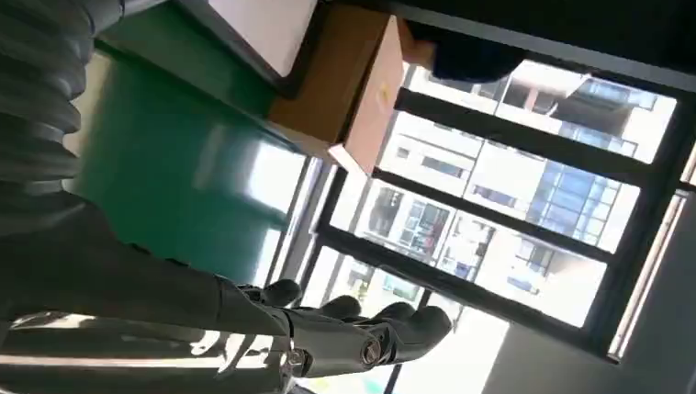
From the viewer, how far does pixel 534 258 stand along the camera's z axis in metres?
2.697

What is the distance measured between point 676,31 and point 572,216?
2.538 m

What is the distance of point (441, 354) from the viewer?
268.0 centimetres

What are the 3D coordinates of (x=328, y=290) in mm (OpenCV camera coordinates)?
(-154, 727, 3072)

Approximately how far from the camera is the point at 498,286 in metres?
2.739

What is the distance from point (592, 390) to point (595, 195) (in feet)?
4.047

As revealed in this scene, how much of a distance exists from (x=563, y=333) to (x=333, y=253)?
64.74 inches

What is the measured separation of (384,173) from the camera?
3.058 metres

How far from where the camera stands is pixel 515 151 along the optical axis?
111.29 inches

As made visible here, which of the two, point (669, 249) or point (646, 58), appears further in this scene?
point (669, 249)

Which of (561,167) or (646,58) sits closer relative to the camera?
(646,58)

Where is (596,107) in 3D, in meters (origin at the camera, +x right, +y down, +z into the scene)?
(1.687, -0.606, 2.699)

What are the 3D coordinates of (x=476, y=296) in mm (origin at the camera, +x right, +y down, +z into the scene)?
(879, 682, 2719)

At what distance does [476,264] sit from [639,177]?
1173 millimetres

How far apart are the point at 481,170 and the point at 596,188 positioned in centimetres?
74.6

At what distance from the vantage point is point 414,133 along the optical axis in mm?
3037

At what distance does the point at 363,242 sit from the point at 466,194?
84.2cm

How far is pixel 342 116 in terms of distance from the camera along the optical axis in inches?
21.59

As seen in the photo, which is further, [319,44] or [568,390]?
[568,390]

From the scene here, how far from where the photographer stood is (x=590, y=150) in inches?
105.31

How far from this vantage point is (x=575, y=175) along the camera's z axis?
269.8 centimetres
